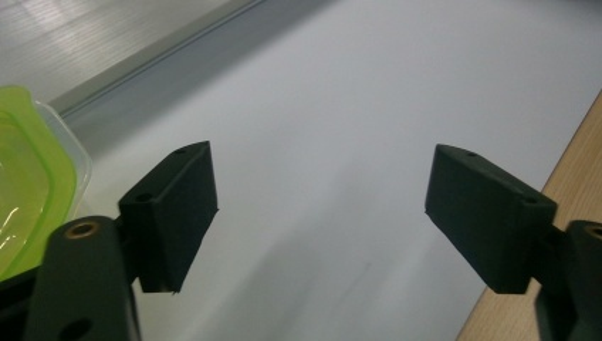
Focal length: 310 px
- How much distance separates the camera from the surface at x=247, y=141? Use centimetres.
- 18.1 cm, roughly.
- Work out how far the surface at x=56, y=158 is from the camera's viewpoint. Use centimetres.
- The camera is 10.2 cm from the surface at x=56, y=158.
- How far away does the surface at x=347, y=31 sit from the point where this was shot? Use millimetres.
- The camera is 239 mm from the surface at x=347, y=31.
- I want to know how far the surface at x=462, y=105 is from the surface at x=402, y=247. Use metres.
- roughly 0.110 m
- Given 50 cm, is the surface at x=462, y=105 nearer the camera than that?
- yes
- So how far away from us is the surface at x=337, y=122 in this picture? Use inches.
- 7.5 in, roughly.
